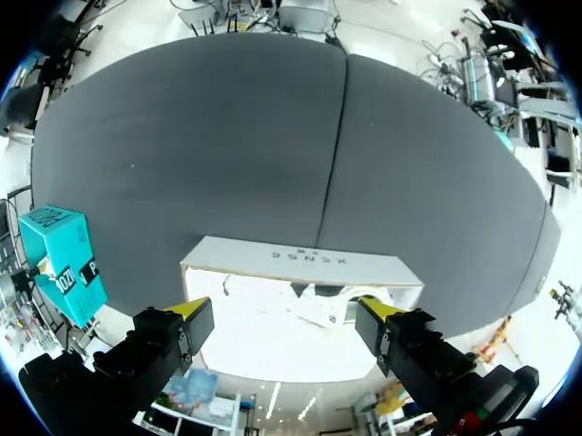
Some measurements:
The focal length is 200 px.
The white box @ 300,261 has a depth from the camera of 30.3 centimeters.
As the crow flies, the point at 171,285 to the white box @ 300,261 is 29.7 centimeters.
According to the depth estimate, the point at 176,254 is 34.8 centimeters from the camera.
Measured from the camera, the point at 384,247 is 35.2 centimeters away.
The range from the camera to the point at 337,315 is 26.5 centimeters.
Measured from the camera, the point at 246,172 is 31.1 centimeters away.
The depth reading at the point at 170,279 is 36.4 centimeters.
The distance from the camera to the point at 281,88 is 27.5 centimeters.
